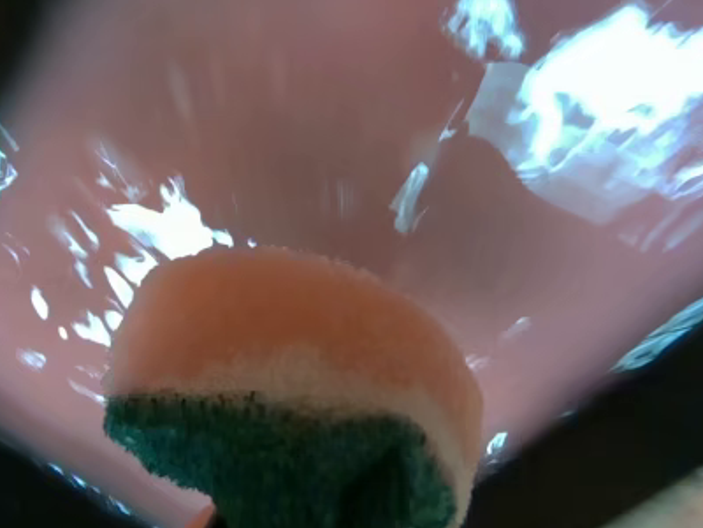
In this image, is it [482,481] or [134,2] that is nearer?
[134,2]

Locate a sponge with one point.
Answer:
(289, 416)

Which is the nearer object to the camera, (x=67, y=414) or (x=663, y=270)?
(x=663, y=270)

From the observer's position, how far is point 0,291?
0.166 meters

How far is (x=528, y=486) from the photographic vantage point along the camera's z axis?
0.166 m

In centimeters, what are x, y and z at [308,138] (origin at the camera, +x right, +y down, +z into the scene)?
(-1.1, -3.1, 14.0)

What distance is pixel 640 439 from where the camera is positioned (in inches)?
5.75

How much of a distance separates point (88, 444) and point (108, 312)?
0.189ft

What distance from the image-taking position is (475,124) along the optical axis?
13.6 centimetres

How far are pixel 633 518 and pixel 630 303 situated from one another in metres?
0.052

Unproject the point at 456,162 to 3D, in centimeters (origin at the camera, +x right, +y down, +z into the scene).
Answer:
(2.5, -2.4, 14.0)

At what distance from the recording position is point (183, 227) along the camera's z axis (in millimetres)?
153

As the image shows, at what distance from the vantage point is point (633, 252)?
0.482 feet

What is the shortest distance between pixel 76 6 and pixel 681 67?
136 mm

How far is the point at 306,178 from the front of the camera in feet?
0.474

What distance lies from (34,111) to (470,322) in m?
0.128

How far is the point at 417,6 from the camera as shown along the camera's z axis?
0.412 ft

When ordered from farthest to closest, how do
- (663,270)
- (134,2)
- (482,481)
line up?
(482,481)
(663,270)
(134,2)

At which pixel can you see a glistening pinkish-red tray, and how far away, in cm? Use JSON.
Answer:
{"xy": [315, 111], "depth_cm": 13.7}
